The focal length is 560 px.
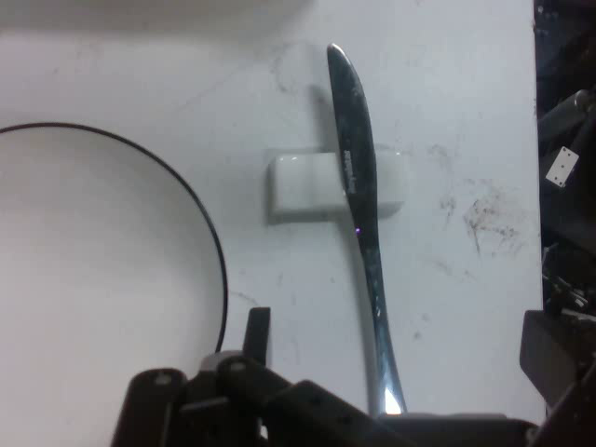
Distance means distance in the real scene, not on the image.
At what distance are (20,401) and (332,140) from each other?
0.702 feet

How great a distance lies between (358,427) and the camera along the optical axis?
9.7 cm

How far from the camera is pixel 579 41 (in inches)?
28.85

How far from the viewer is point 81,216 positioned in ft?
0.994

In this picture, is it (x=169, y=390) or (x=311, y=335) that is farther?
(x=311, y=335)

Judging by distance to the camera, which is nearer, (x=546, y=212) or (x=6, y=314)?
(x=6, y=314)

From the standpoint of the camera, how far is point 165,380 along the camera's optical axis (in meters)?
0.122

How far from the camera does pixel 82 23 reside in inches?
12.62

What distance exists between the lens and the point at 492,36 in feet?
1.093

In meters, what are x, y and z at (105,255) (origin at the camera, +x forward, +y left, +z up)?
(0.301, 0.102, -0.017)

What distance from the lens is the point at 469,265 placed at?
0.313m

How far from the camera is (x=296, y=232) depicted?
310mm

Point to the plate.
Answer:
(92, 279)

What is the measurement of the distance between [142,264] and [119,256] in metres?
0.013

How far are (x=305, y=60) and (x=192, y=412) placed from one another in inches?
9.81

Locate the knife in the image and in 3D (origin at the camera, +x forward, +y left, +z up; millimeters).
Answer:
[358,186], at (296, -32, 19)

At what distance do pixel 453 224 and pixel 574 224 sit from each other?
369mm

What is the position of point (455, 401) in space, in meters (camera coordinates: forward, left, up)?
(0.304, -0.084, -0.096)
